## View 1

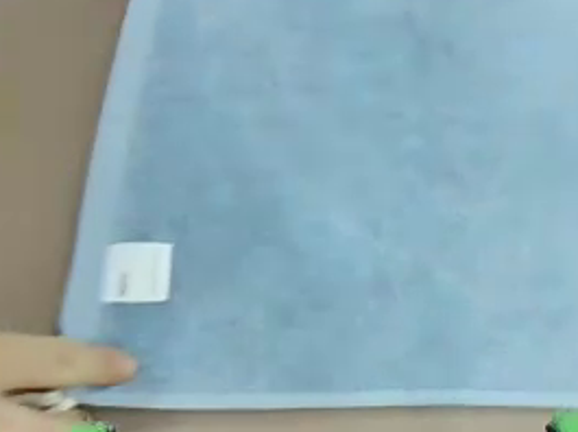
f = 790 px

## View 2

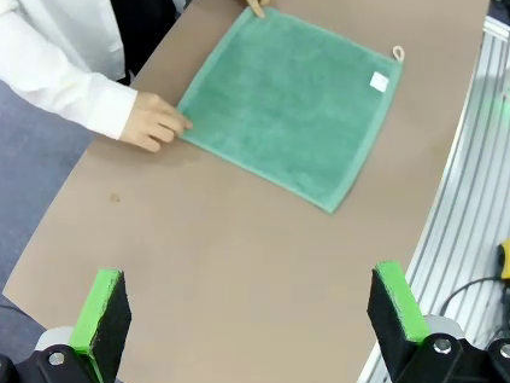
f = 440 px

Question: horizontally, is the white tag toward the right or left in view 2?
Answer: Right

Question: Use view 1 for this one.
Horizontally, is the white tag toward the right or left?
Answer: Left

